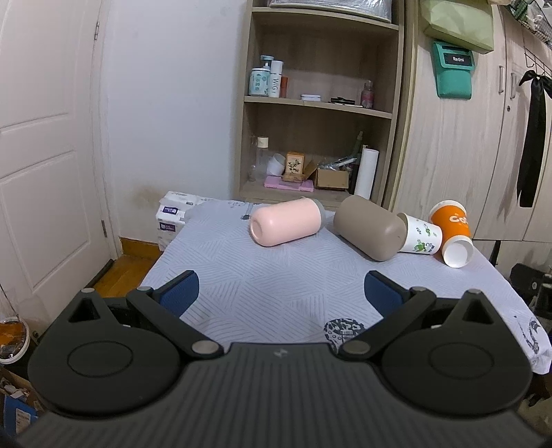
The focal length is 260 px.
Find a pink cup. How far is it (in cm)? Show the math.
Pixel: (280, 223)
Edge pixels: (249, 231), (324, 210)
Span in pixels = √((324 − 249)² + (231 − 210)²) = 78 px
True span ≈ 12.4 cm
Depth = focal length × true span ÷ span in pixels = 260 × 12.4 ÷ 78 = 41.3 cm
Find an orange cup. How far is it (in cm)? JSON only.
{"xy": [447, 215], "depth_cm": 41.5}
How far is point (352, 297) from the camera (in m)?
0.294
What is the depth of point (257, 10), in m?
0.605
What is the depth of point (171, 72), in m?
1.022
